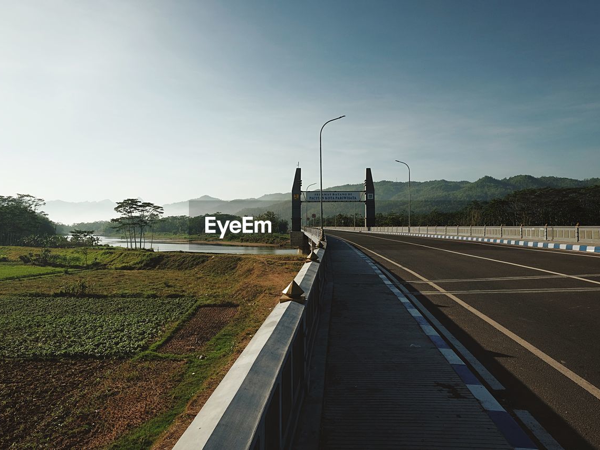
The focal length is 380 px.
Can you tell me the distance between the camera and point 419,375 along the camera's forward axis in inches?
161

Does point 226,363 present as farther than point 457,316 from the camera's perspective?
Yes

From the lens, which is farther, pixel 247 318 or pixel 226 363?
pixel 247 318

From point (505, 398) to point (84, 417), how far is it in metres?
8.75

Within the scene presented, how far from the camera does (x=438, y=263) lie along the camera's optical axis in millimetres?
15241

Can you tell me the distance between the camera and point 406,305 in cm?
747

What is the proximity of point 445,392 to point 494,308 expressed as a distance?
437 centimetres

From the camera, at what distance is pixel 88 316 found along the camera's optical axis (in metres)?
20.6

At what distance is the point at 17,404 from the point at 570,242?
85.5 ft

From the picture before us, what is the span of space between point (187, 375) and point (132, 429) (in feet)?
9.95

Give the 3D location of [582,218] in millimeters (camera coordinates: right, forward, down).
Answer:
(56860, 78510, -1340)

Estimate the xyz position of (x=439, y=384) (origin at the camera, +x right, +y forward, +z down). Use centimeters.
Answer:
(139, 383, 159)

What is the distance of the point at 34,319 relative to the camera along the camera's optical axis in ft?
65.7

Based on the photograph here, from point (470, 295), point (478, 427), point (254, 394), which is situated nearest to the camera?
point (254, 394)

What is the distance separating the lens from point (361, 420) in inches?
125

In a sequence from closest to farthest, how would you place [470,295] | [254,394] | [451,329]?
[254,394] → [451,329] → [470,295]

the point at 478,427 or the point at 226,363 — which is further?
the point at 226,363

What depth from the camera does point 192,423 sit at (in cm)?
155

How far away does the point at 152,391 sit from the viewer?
9560 mm

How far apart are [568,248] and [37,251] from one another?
8457 centimetres

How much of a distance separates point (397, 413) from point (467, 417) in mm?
563

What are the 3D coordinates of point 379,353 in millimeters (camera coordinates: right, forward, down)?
(982, 4776, 1604)

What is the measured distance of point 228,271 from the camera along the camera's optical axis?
47.5 meters
